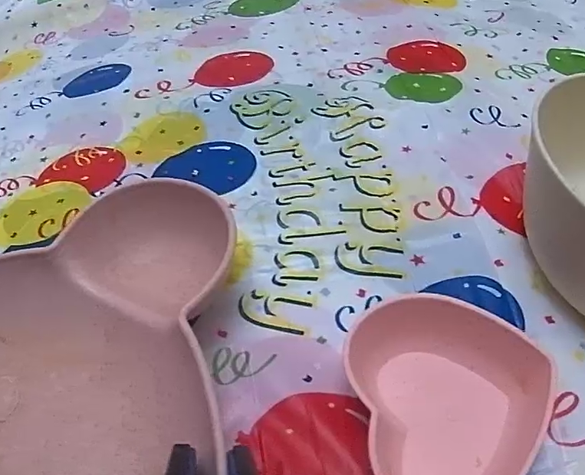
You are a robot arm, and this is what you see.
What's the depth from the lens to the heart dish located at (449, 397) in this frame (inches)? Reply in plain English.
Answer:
The camera sees the heart dish located at (449, 397) at a depth of 7.0 in.
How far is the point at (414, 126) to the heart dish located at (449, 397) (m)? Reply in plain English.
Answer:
The estimated distance from the heart dish located at (449, 397) to the point at (414, 126) is 0.145 m.
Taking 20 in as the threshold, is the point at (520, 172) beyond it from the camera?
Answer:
nope
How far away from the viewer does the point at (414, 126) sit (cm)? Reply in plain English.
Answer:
The distance between the lens and the point at (414, 126) is 27.6 cm.
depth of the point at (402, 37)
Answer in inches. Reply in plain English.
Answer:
The point at (402, 37) has a depth from the camera of 13.3 in.
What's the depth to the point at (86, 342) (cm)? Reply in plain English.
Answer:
From the lens, the point at (86, 342) is about 18.1 cm away.
